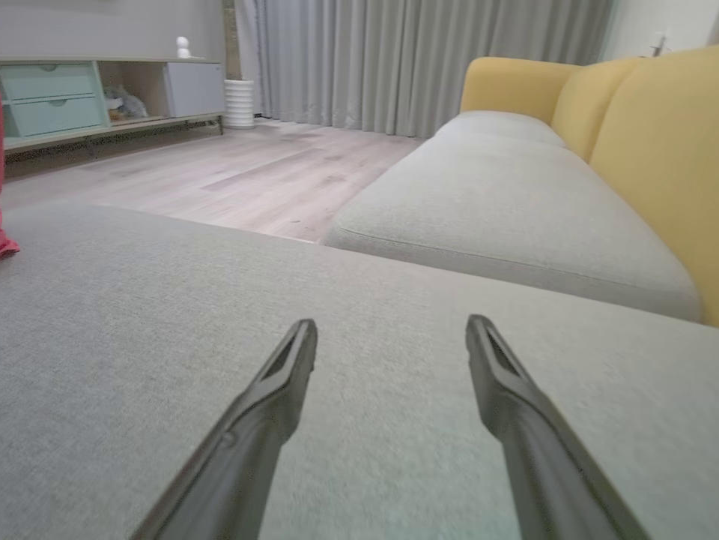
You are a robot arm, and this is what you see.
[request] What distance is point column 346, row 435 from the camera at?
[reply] Depth: 0.182 m.
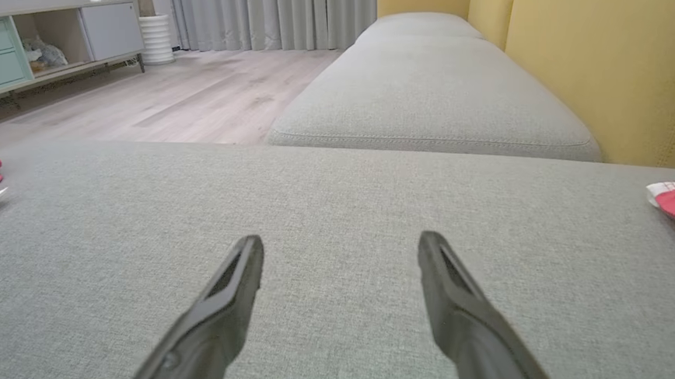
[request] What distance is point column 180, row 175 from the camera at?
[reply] Depth: 0.397 m.
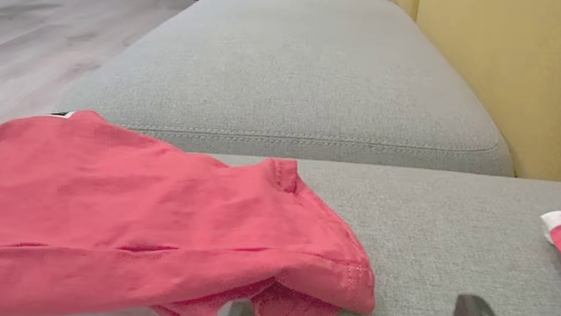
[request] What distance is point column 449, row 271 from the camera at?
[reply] Depth: 0.258 m.
